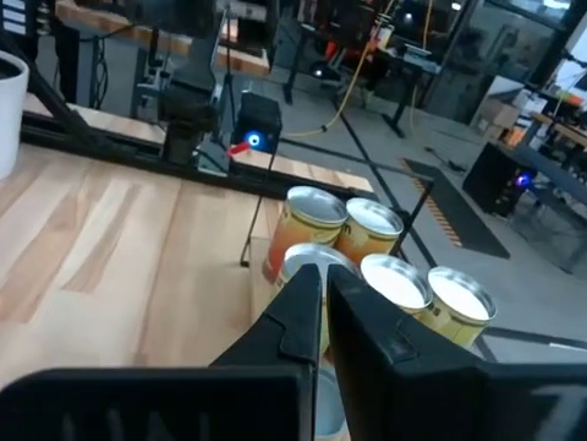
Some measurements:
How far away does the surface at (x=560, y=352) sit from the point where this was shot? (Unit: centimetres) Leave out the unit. 212.7
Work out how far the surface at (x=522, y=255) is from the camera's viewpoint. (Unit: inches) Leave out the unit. 120.7
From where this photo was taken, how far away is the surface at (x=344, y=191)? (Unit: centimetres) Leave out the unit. 82.0
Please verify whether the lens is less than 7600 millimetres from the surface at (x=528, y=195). Yes
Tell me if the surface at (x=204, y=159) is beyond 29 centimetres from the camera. Yes
